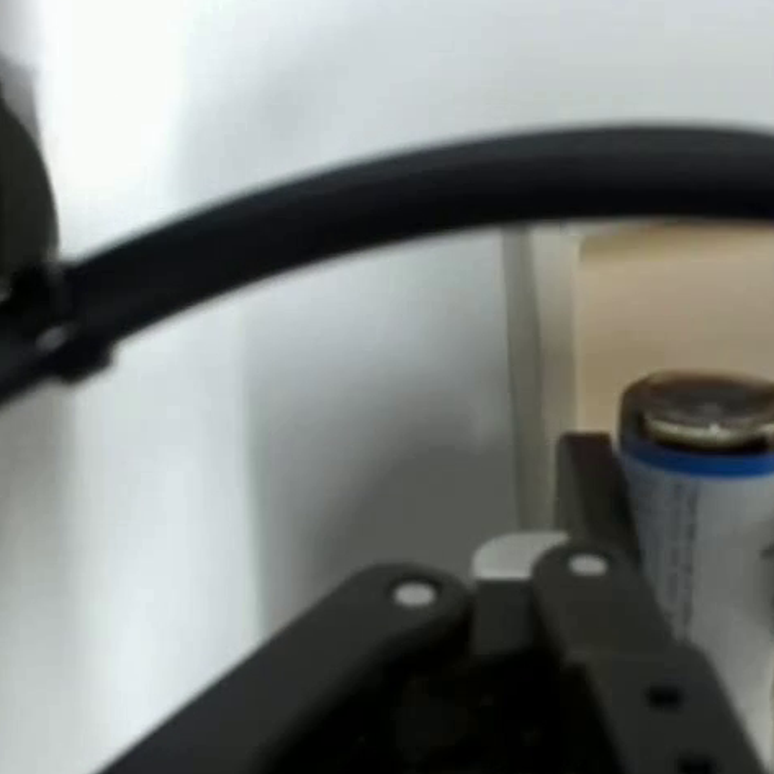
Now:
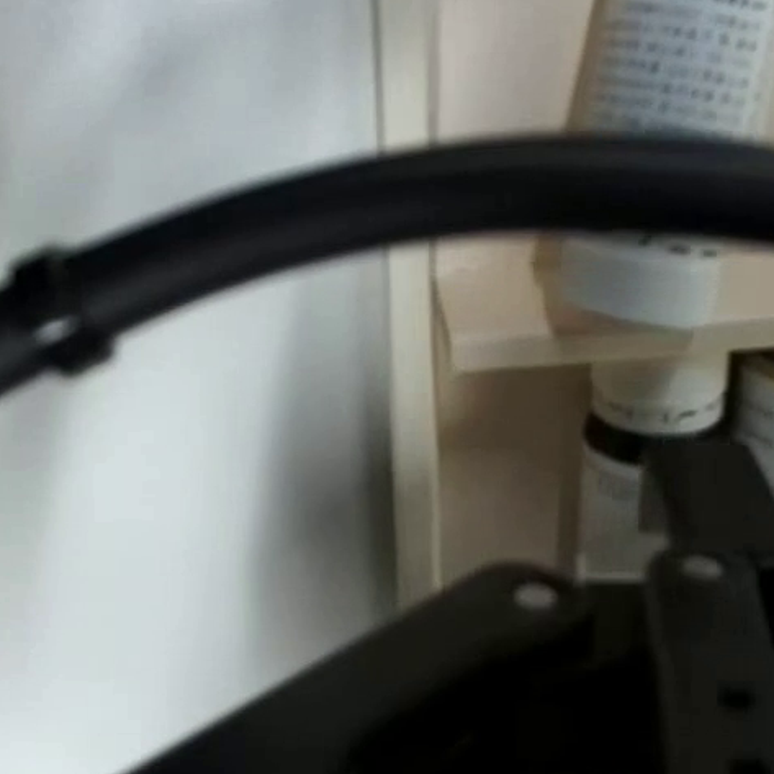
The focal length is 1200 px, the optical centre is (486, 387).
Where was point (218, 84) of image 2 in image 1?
[141, 582]
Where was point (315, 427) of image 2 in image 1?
out of view
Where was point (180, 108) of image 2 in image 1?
[114, 611]
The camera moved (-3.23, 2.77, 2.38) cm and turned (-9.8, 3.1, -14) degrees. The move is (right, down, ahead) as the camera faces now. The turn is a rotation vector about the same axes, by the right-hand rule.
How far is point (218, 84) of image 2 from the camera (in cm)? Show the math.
Match in image 1: (141, 582)
Lens distortion: small
Without the rotation = (141, 582) rotated by (9.8, -3.1, 14) degrees = (60, 281)
Shift in y = 281 − 84 = 197 px
Pixels from centre = 281 − 387 = -106 px
Depth = (focal length × move down − pixels from centre × move ahead) ÷ shift = (1200 × 2.77 − (-106) × 2.38) ÷ 197 = (3324 − (-252.28)) ÷ 197 = 3576.28 ÷ 197 = 18.2 cm
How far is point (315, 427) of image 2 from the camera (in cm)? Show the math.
Match in image 1: out of view, so can't triangulate
Estimated depth ≈ 20.7 cm
